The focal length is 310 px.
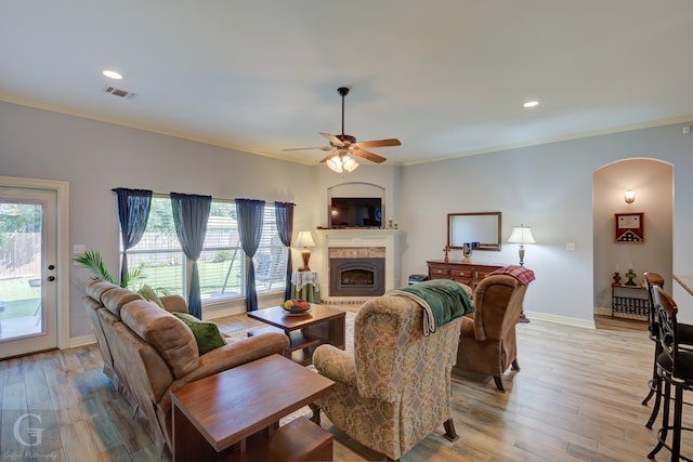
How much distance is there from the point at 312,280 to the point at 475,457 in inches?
170

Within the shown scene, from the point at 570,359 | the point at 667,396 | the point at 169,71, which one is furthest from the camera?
the point at 570,359

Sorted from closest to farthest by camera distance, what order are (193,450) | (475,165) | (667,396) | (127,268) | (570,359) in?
(193,450), (667,396), (570,359), (127,268), (475,165)

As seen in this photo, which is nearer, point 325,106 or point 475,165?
point 325,106

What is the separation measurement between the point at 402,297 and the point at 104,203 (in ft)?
14.2

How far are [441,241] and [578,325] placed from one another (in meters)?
2.53

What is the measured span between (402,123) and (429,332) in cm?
331

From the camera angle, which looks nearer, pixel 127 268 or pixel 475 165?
pixel 127 268

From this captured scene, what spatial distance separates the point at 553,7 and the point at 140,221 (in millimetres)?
5073

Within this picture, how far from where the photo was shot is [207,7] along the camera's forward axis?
2102 mm

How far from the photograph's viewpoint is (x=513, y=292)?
270 cm

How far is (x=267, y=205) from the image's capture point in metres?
5.97

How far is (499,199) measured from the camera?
556 centimetres

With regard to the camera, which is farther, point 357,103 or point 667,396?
point 357,103

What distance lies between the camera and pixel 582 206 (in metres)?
4.79

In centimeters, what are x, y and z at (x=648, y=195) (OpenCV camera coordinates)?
(493, -58, 508)

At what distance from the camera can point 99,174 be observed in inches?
162

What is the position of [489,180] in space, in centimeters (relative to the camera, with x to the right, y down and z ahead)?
(261, -92, 565)

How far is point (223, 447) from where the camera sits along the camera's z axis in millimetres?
1233

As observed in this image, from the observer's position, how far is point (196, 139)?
4980 mm

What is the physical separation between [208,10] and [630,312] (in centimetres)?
706

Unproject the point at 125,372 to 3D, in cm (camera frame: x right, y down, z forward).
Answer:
(-164, 105, 230)

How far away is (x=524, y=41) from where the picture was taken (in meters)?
2.47
